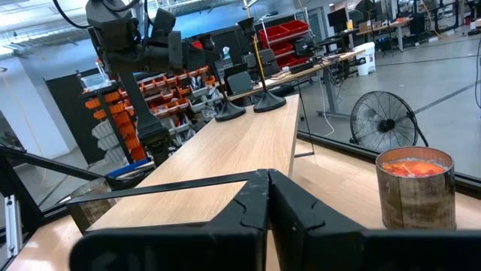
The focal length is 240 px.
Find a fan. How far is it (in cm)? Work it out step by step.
Location: (385, 129)
Edges: (350, 125), (414, 117)
Size in pixels = √((414 − 350)² + (125 − 117)²) = 64 px
True size ≈ 46.0 cm
Distance = focal length × true size / size in pixels = 240 × 46.0 / 64 = 172.5 cm
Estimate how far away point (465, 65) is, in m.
3.643
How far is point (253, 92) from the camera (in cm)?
258.5
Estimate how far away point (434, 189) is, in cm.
25.8
